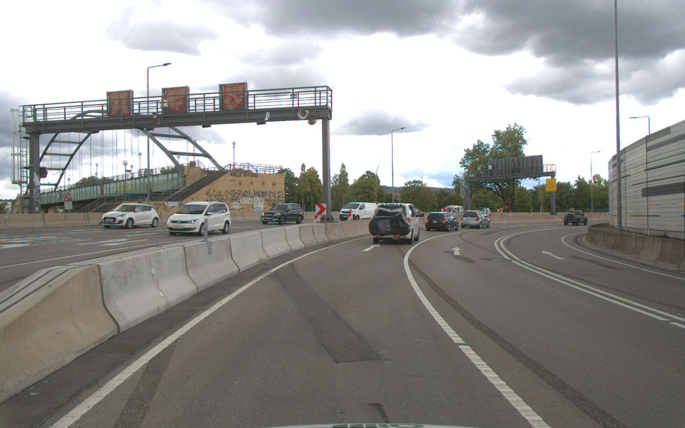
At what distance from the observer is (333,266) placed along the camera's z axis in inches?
630

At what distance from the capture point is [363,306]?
947 cm

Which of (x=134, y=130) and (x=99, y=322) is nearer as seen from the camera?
(x=99, y=322)

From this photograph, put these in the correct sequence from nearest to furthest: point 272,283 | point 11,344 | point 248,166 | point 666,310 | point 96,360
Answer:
1. point 11,344
2. point 96,360
3. point 666,310
4. point 272,283
5. point 248,166

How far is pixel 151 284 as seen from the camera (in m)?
8.64

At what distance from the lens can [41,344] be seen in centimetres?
542

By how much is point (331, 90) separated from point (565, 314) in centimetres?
2293

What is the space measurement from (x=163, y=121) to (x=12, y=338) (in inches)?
1109

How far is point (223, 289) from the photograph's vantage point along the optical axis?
1119 cm

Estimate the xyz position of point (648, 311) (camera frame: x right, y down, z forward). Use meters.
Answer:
(5.01, 1.61, 9.62)

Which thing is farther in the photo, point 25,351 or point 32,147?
point 32,147

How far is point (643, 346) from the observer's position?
699cm

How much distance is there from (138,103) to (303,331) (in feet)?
94.8

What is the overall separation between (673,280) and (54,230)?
30.5 m

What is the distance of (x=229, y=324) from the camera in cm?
785

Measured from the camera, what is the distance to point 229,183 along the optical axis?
187 ft

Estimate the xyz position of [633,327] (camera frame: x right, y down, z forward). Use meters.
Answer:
(4.06, 1.58, 8.21)

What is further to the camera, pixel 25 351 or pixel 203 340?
pixel 203 340

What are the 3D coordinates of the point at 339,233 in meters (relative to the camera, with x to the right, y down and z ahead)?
(-0.45, 1.12, 29.27)

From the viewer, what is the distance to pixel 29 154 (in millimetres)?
34273

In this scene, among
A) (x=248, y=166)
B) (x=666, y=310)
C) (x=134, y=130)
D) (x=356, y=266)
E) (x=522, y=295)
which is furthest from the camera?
(x=248, y=166)

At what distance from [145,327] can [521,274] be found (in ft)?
34.3

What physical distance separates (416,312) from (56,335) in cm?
508
